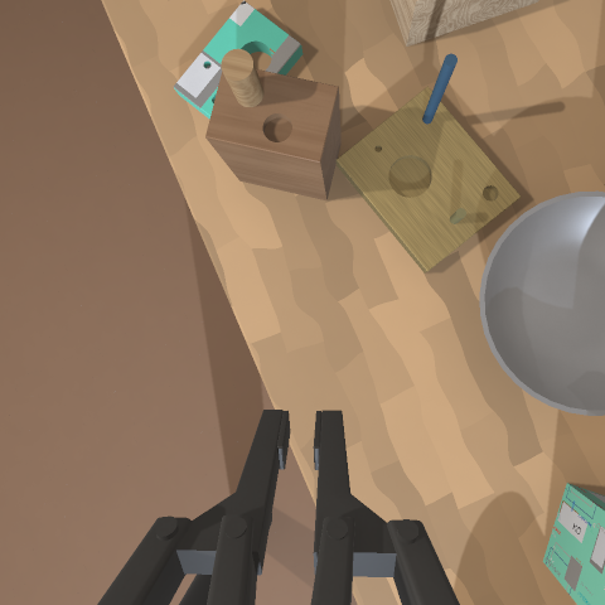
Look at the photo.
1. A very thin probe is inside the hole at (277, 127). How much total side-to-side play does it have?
1.5 cm.
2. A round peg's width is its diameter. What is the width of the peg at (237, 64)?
1.5 cm.
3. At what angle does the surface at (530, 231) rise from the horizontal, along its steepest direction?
48°.
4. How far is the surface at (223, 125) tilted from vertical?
90°.
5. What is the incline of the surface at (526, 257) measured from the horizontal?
29°.
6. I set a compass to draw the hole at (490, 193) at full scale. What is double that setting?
1.0 cm.
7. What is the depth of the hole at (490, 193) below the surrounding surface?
0.5 cm.
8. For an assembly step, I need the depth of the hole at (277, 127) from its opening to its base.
0.5 cm.
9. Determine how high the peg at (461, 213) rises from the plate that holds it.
1.5 cm.
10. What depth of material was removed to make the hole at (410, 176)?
0.5 cm.
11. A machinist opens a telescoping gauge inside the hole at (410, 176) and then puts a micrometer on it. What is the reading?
2.7 cm.
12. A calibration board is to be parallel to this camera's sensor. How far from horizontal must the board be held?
7°.
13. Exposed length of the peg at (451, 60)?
5.8 cm.
